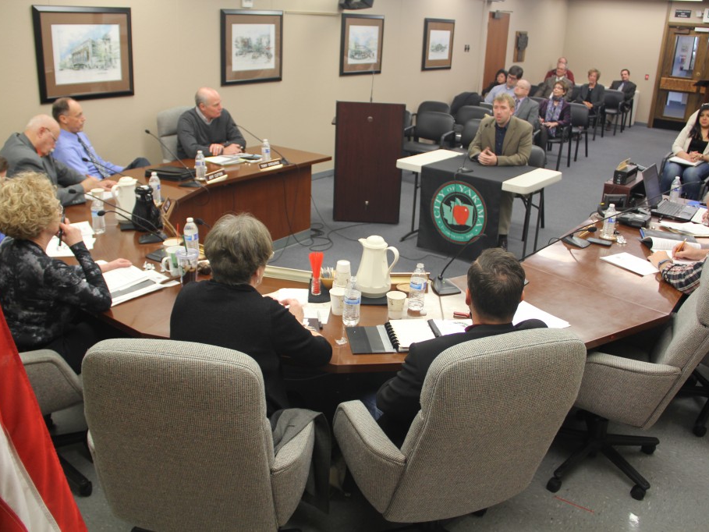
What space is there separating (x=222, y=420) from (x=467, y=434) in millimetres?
652

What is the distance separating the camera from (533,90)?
1137 centimetres

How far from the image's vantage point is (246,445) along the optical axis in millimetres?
1593

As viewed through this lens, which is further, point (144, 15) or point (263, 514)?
point (144, 15)

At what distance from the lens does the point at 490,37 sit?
10092 mm

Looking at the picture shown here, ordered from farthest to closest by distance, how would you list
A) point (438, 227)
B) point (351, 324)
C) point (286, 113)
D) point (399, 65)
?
point (399, 65), point (286, 113), point (438, 227), point (351, 324)

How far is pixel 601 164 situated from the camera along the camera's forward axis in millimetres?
8844

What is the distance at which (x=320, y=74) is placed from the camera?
700 cm

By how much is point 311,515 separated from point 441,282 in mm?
1133

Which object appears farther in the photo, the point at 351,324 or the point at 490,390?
the point at 351,324

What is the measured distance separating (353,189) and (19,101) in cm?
275

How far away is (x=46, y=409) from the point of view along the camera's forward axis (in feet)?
7.43

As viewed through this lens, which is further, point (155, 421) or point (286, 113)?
point (286, 113)

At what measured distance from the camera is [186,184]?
14.0 feet

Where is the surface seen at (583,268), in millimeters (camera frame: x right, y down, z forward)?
(1175, 14, 3217)

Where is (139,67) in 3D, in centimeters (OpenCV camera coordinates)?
(-179, -165, 522)

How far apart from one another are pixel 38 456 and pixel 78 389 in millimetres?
1470

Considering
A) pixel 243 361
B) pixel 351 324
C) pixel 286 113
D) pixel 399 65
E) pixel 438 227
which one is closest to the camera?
pixel 243 361

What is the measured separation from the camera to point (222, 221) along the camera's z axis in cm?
211

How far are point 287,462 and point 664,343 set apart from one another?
1.82 metres

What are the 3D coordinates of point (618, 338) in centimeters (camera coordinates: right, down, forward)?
(108, 29, 256)

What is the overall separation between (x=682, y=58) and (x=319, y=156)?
31.5 ft

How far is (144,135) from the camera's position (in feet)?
17.8
